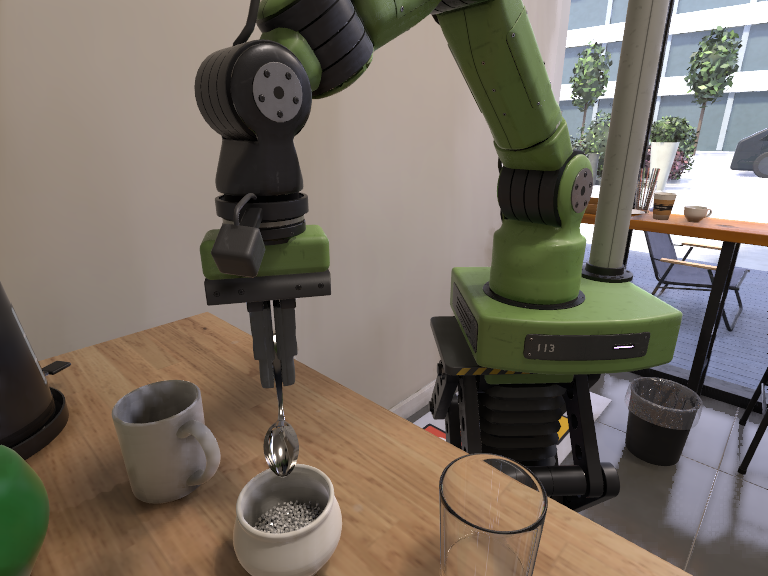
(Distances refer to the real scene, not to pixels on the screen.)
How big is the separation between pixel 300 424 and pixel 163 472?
0.171 m

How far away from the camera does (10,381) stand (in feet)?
1.620

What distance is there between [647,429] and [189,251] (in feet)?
5.793

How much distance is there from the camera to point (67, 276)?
0.981 meters

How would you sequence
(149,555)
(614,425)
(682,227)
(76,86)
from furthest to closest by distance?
(614,425)
(682,227)
(76,86)
(149,555)

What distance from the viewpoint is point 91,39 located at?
91.8cm

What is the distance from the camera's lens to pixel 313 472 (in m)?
0.395

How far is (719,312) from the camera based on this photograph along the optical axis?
2053mm

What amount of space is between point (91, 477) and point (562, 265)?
619 mm

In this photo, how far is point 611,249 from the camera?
2.409 ft

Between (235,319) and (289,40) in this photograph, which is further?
(235,319)

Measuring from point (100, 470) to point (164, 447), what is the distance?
131 millimetres

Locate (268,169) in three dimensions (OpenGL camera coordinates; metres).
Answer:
(-0.080, 0.082, -0.310)

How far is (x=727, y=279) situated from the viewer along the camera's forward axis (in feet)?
6.570

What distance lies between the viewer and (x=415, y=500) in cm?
44.6

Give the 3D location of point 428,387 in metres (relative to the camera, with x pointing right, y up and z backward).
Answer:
(0.214, -0.479, -2.157)

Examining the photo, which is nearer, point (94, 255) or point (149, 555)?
point (149, 555)

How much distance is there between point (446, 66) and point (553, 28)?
943 millimetres

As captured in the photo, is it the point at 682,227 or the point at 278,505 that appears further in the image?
the point at 682,227

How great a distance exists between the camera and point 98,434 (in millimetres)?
545

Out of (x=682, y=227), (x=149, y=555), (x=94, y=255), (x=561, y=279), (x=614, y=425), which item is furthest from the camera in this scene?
(x=614, y=425)

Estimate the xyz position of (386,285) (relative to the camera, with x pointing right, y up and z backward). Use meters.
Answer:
(0.010, 0.010, -1.777)

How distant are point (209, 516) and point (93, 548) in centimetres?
9.6
